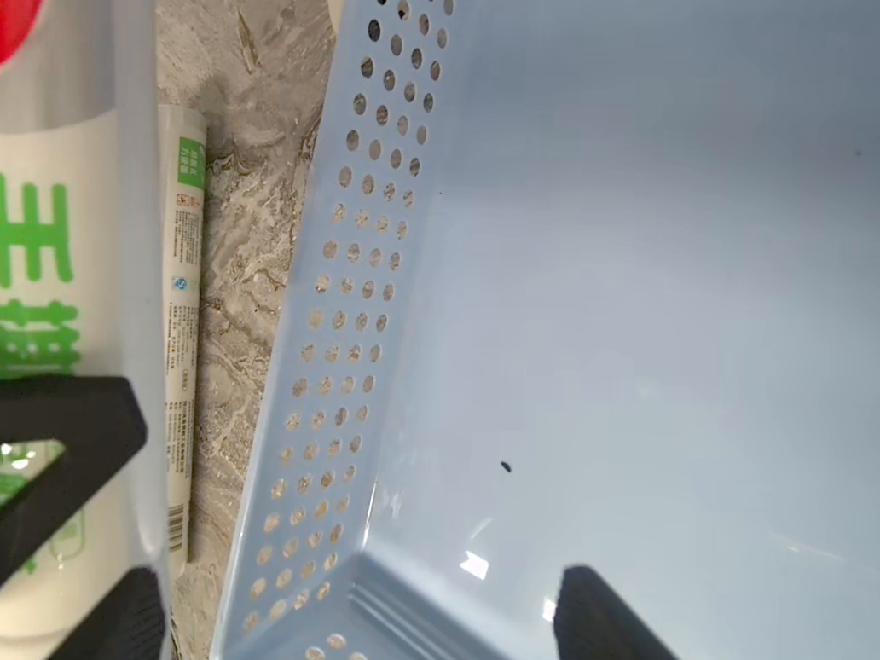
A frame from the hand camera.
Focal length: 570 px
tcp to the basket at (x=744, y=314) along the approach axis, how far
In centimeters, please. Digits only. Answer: 11.6
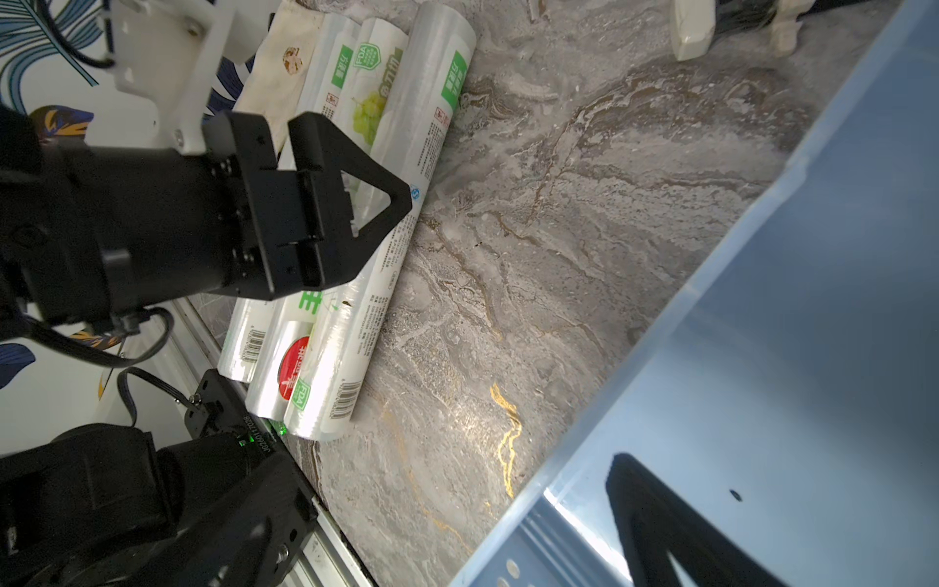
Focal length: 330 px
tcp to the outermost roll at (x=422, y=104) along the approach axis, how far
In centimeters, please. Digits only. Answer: 20.8
